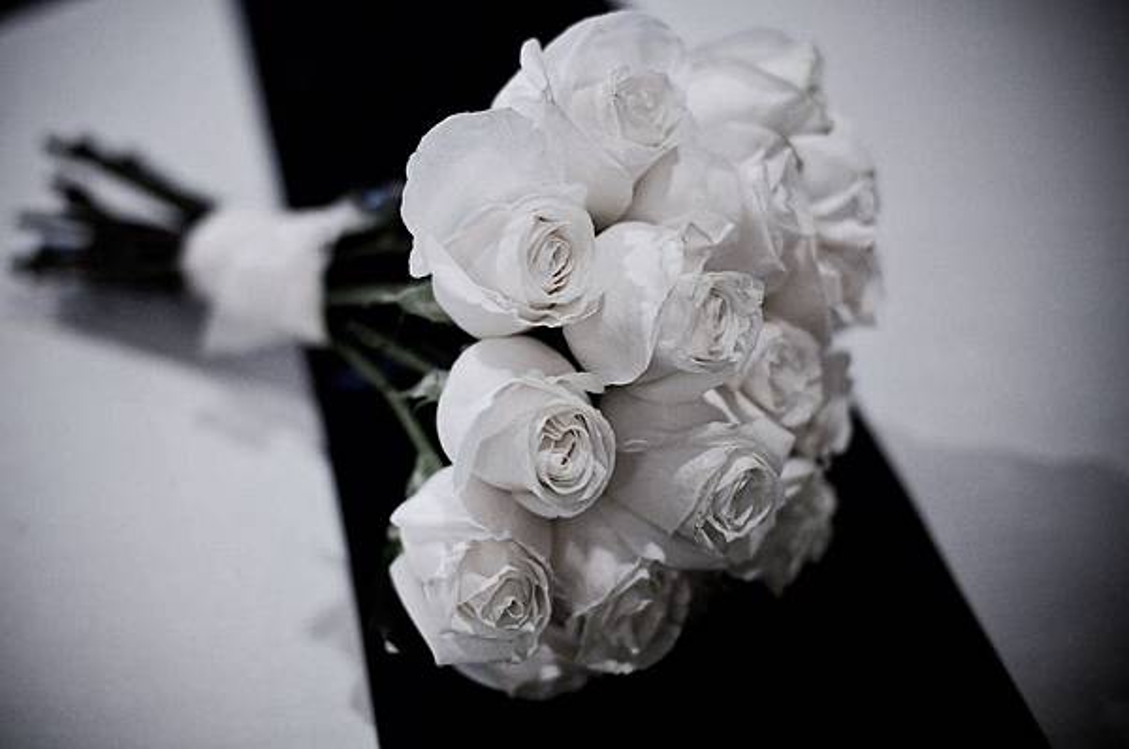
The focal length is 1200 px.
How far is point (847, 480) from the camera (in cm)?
45.9
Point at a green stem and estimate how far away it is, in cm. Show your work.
Pixel: (392, 401)
Edges: (341, 343), (441, 465)
Span in pixels = sqrt((441 - 341)^2 + (465 - 343)^2) = 158 px
Actual span: about 5.0 cm
Depth = focal length * actual span / span in pixels = 1200 * 5.0 / 158 = 38.0 cm
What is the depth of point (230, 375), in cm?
54.1
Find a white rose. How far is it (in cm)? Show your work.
Pixel: (499, 226)
Edges: (448, 117), (548, 326)
Span in pixels = sqrt((548 - 448)^2 + (326 - 117)^2) = 232 px
Actual span: about 6.1 cm
Depth = focal length * actual span / span in pixels = 1200 * 6.1 / 232 = 31.6 cm
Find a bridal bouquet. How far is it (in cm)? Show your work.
Pixel: (565, 335)
Edges: (31, 268), (843, 358)
Span in pixels = sqrt((843 - 31)^2 + (358 - 268)^2) = 817 px
Actual span: about 22.7 cm
Depth = focal length * actual span / span in pixels = 1200 * 22.7 / 817 = 33.3 cm
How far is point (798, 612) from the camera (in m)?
0.415
